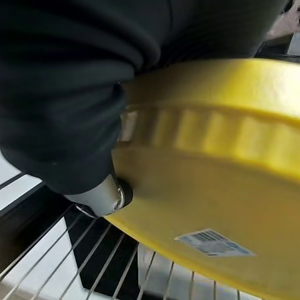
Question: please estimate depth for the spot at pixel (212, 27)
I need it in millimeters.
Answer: 62 millimeters

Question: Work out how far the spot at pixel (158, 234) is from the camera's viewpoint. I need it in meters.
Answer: 0.189 meters

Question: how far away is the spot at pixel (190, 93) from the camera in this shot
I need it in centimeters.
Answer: 7.1 centimeters

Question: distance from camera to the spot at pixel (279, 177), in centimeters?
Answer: 5.9 centimeters

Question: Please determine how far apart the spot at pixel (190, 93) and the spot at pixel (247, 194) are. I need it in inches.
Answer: 2.1 inches

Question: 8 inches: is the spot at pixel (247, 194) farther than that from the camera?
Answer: No

